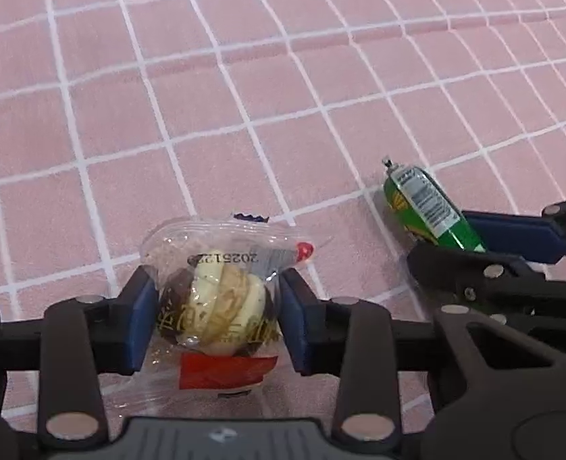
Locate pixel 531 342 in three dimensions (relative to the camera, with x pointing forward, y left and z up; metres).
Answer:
(0.086, -0.047, -0.022)

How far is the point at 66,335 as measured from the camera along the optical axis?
8.7 cm

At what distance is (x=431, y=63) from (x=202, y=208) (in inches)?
6.22

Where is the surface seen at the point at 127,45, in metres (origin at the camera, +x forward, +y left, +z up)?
(0.225, 0.075, 0.089)

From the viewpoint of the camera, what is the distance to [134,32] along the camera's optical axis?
0.750ft

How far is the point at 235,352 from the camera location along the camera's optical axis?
0.136 meters

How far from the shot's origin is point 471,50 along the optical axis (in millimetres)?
282

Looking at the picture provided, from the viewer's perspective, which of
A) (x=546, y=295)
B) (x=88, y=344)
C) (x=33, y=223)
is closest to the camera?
(x=88, y=344)

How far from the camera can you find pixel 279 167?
218 millimetres

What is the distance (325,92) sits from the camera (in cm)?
24.1

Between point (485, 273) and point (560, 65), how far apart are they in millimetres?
228

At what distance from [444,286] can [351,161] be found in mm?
74

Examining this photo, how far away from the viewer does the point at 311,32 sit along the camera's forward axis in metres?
0.255

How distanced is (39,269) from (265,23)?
0.169 metres

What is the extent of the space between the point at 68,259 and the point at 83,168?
0.040 m

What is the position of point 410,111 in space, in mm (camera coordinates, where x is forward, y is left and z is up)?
(249, -66, 59)

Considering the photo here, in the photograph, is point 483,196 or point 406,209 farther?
point 483,196

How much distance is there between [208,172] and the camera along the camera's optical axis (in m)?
0.209

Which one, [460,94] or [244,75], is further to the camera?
[460,94]

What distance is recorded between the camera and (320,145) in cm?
22.8

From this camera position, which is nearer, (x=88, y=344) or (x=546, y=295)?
(x=88, y=344)

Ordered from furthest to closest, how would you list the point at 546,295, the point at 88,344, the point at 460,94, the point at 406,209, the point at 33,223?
the point at 460,94, the point at 406,209, the point at 33,223, the point at 546,295, the point at 88,344

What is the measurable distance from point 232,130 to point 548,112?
20.1cm
